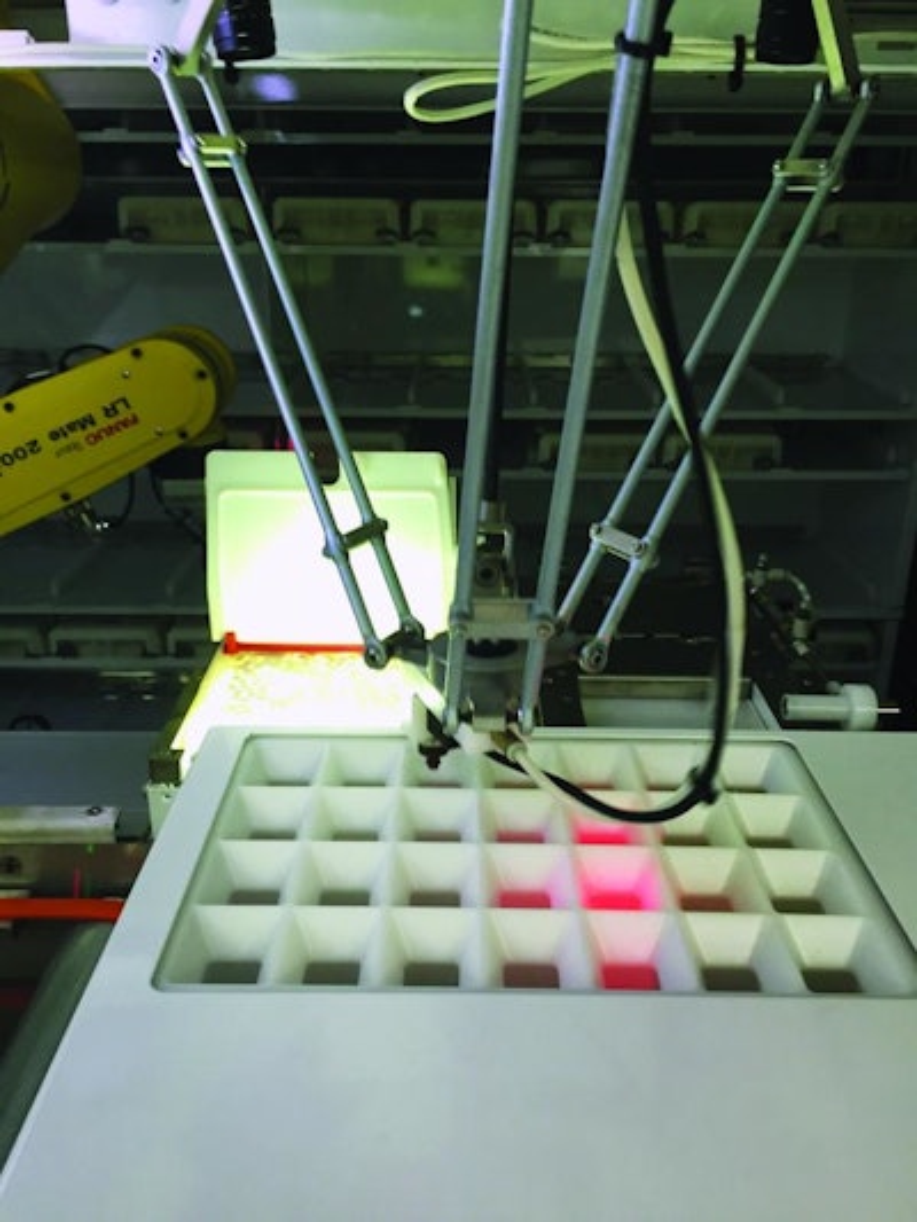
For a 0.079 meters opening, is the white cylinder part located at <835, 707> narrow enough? yes
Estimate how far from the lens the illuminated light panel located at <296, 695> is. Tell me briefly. Depth: 1.68 meters.
